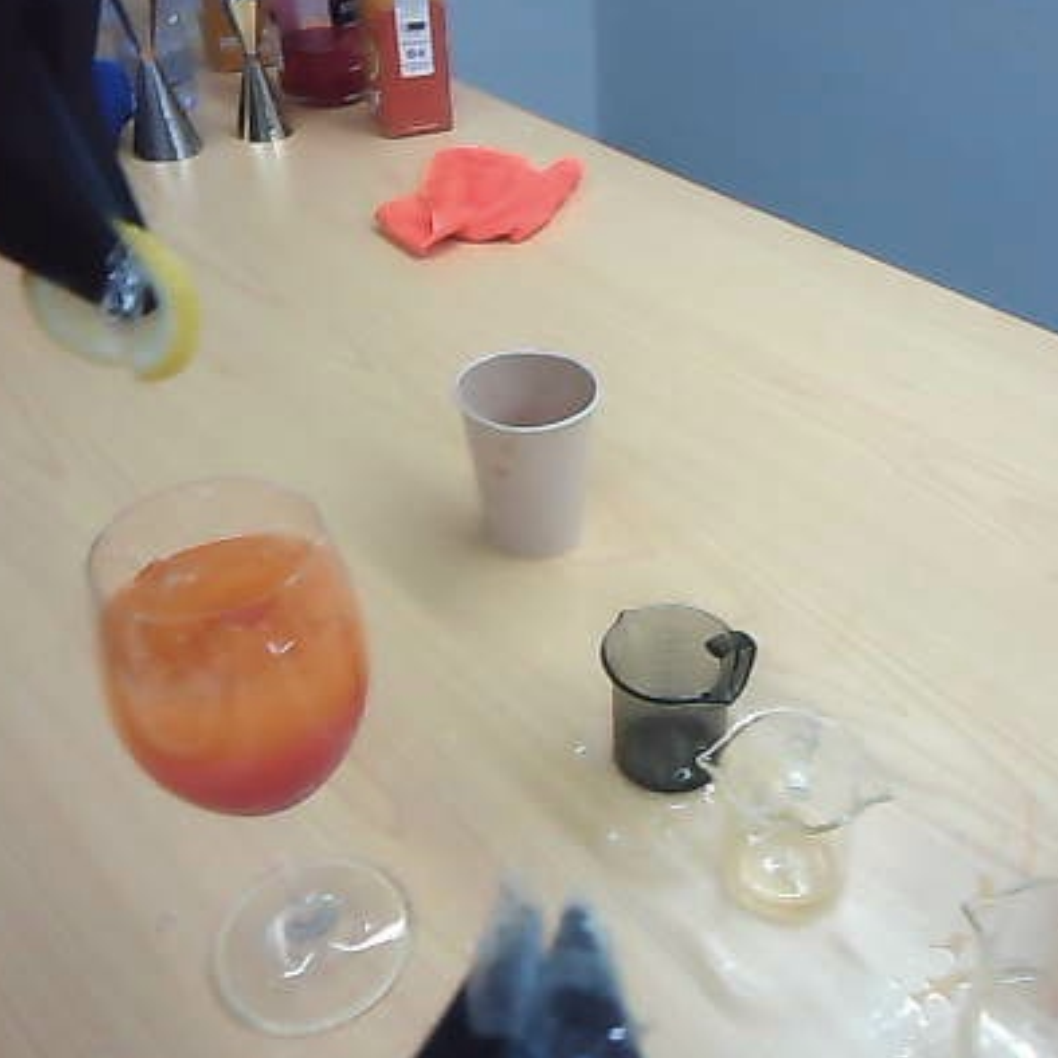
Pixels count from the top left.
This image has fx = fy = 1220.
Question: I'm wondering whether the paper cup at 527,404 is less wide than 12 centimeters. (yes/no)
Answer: yes

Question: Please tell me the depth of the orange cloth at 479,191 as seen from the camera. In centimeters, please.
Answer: 99.1

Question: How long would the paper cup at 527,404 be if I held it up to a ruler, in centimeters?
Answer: 10.9

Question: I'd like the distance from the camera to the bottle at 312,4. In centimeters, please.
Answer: 116.2

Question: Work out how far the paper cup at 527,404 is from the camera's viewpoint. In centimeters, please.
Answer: 66.5

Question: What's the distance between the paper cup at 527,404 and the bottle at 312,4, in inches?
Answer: 27.1

